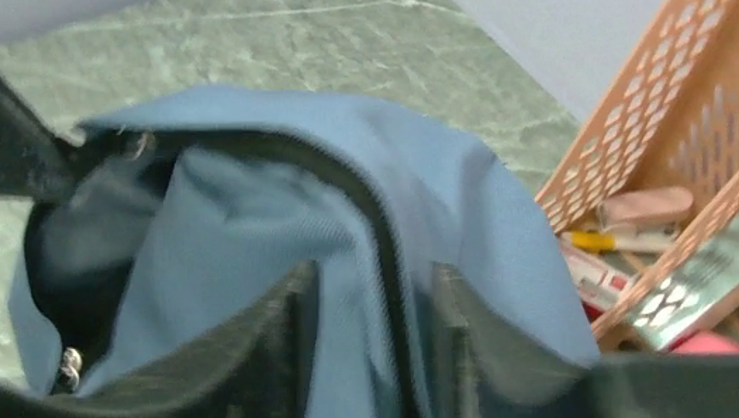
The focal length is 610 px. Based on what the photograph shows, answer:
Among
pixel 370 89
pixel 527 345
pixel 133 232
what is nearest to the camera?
pixel 527 345

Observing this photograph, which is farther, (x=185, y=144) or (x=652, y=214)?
(x=652, y=214)

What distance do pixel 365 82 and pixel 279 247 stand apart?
1.368 feet

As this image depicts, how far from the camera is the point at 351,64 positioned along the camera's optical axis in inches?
23.45

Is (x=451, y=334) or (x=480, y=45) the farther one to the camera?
(x=480, y=45)

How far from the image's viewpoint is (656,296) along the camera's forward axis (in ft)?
1.280

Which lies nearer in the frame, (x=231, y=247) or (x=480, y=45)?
(x=231, y=247)

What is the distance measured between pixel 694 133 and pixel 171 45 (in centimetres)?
47.8

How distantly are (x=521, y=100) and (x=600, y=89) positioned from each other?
0.242 ft

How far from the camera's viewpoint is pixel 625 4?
18.53 inches

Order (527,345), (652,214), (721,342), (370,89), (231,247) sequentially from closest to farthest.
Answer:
(527,345) < (231,247) < (721,342) < (652,214) < (370,89)

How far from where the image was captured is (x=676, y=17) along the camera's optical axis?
30.9 centimetres

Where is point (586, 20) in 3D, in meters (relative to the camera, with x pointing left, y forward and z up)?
(-0.186, 0.512, 0.162)

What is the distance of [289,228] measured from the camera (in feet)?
0.609

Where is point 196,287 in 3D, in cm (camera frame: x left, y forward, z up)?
(6.0, 21.6, -2.7)

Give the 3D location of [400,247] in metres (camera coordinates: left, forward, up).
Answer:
(-0.008, 0.159, -0.010)

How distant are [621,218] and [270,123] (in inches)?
13.69

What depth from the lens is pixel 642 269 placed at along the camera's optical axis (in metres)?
0.462

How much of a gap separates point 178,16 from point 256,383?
24.22 inches

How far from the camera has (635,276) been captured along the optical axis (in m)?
0.460

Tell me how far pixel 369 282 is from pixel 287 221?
40 mm

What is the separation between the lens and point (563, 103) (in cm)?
56.9

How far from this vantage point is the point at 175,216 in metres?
0.221
